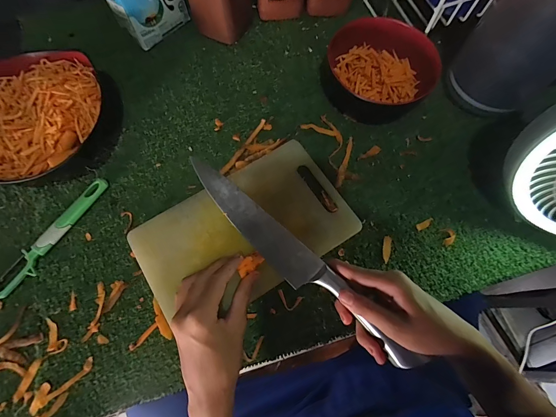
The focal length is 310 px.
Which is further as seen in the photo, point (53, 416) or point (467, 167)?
point (467, 167)

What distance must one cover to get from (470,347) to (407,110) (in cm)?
31.2

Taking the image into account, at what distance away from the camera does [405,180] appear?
404mm

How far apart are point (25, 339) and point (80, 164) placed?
215 millimetres

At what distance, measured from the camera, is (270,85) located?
45.2cm

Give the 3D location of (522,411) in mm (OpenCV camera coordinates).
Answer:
(225, 187, 281)

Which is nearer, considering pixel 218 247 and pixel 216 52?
pixel 218 247

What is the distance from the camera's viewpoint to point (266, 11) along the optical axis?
19.21 inches

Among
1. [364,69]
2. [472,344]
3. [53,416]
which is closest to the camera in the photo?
[472,344]

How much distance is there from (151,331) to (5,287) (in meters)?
0.180

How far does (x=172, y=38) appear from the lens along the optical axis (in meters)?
0.488

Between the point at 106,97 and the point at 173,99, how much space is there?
10.0cm

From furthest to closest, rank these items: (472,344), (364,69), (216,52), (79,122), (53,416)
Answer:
(216,52), (364,69), (79,122), (53,416), (472,344)

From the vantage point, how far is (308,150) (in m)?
0.408

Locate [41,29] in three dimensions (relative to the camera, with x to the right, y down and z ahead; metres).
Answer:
(-0.381, -0.289, 0.500)

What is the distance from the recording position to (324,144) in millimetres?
415

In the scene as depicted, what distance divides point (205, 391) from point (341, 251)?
0.201 m

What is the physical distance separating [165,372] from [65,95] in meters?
0.345

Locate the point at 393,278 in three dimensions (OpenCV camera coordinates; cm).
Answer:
(11.1, 6.7, 29.5)

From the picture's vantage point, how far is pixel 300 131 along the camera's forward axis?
1.380 ft

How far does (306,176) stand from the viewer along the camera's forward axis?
1.294 ft

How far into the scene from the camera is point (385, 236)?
0.371 m

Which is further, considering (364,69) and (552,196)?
(364,69)
